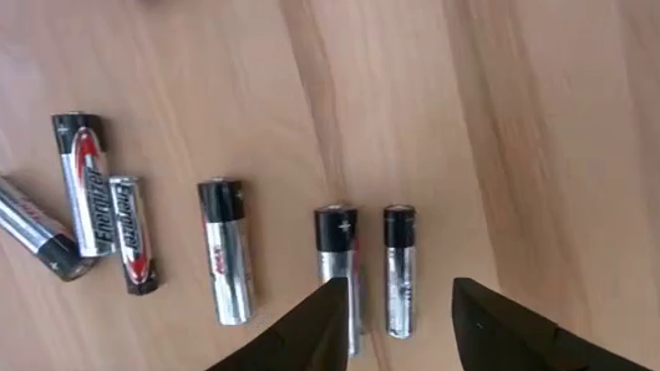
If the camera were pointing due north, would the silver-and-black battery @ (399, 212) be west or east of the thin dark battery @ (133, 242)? East
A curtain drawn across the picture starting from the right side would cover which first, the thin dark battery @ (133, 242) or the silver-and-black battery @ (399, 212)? The silver-and-black battery
